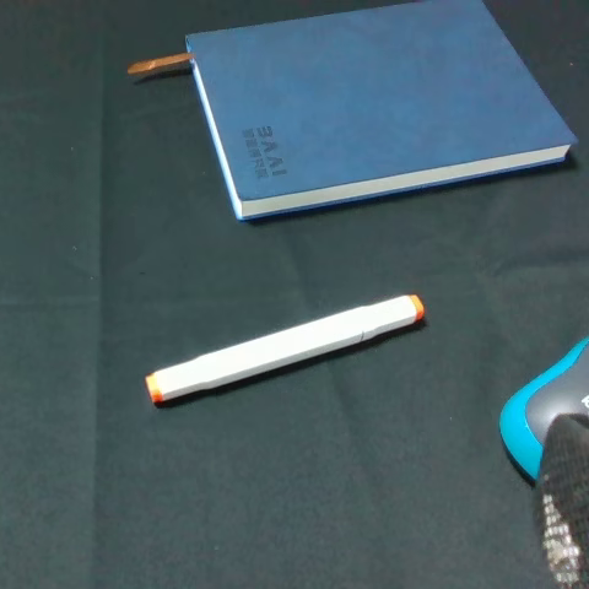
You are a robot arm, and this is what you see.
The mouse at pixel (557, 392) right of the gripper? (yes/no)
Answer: Yes
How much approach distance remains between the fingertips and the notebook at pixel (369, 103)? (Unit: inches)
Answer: Around 14.8 in
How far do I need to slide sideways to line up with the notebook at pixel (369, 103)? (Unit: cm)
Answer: Right 10.3 cm
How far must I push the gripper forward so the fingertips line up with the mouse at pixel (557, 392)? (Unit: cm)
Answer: Around 19.3 cm
